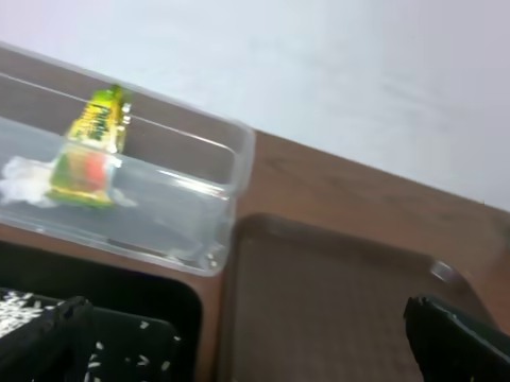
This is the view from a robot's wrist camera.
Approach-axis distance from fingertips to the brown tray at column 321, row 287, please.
8.0 inches

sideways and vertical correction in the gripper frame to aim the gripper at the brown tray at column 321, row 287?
2.9 inches right; 6.7 inches down

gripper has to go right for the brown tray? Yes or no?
yes

